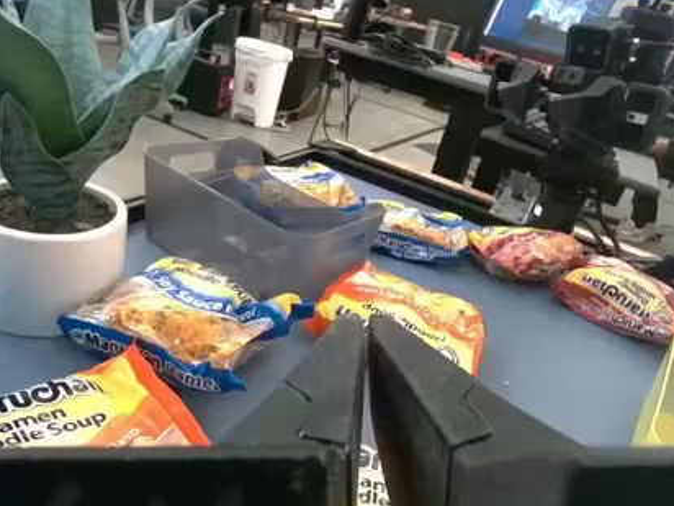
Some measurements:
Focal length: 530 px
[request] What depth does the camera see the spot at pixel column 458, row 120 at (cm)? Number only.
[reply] 116
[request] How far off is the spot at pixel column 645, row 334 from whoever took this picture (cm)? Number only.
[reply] 54
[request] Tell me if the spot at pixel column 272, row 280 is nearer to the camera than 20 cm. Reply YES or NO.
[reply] NO
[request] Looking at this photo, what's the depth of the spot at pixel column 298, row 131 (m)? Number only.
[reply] 4.12
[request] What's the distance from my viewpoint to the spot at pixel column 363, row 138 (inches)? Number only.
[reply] 166
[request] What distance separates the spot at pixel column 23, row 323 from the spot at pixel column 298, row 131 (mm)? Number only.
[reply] 3922
